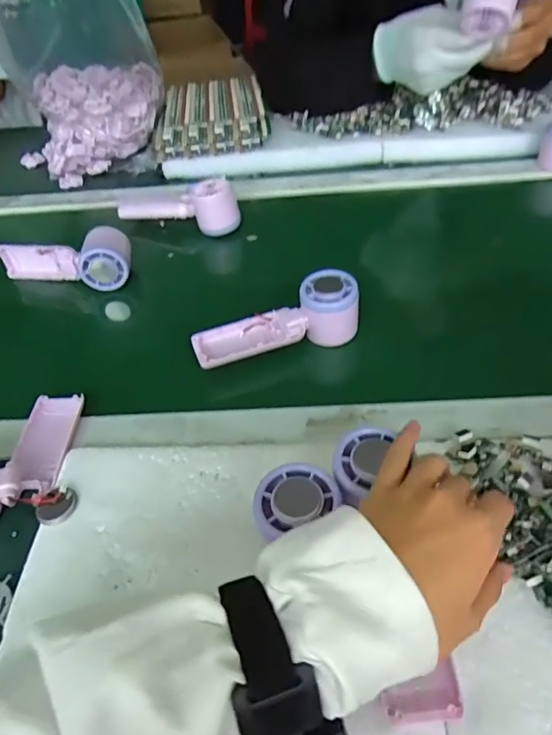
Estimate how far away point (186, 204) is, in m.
0.666
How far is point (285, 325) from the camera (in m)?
0.483
